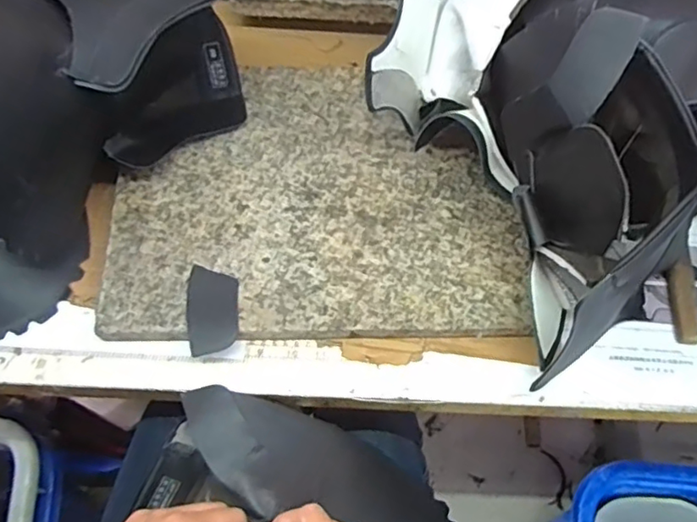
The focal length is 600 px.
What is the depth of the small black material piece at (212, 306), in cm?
52.1
